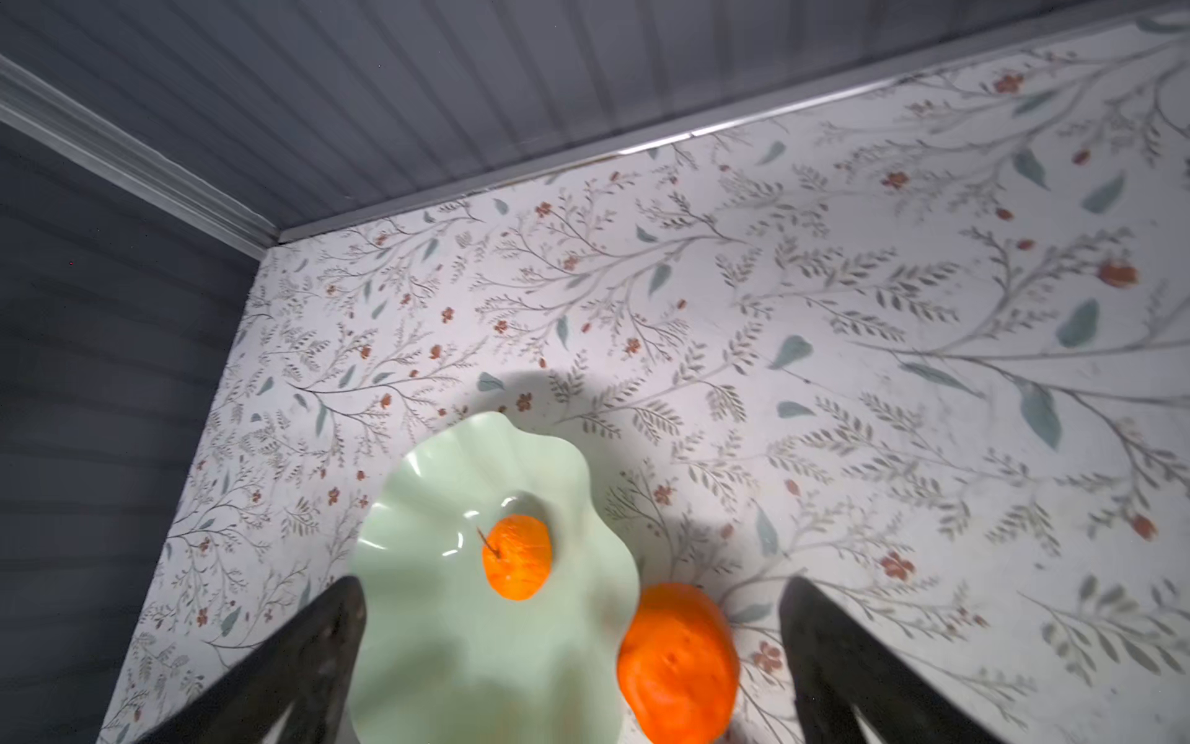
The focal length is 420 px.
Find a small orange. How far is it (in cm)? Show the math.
Location: (679, 662)
Endpoints: (618, 663), (739, 663)
Span in pixels = 739 - 618 = 121 px
True span ~ 6.2 cm
Distance = focal length * true span / span in pixels = 420 * 6.2 / 121 = 21.5 cm
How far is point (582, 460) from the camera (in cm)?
27.5
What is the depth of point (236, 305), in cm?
66.1
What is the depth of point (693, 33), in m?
0.353
